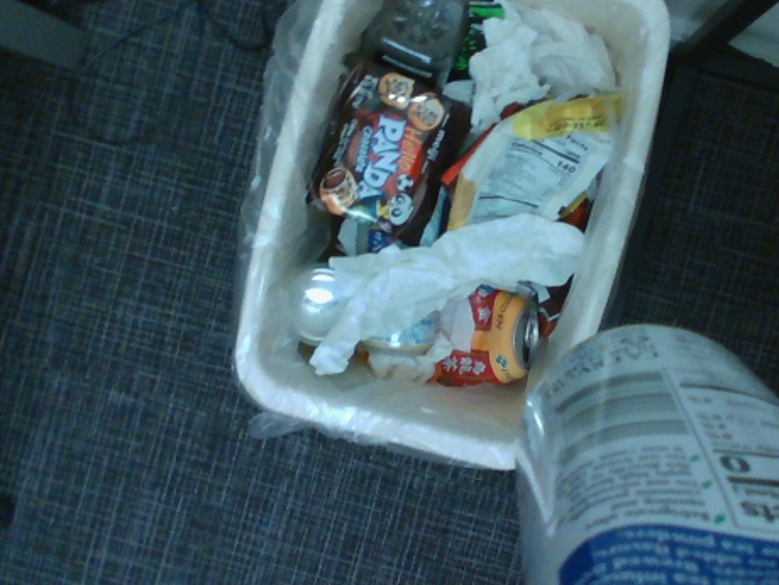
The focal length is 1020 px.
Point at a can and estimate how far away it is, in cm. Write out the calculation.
Location: (493, 333)
Edge pixels: (481, 381), (499, 290)
Span in the image = sqrt((499 - 481)^2 + (381 - 290)^2) = 93 px
True span: about 6.7 cm
Depth = focal length * true span / span in the image = 1020 * 6.7 / 93 = 73.5 cm
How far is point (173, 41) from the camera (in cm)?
97.1
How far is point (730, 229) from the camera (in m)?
0.966
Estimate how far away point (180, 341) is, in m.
0.980
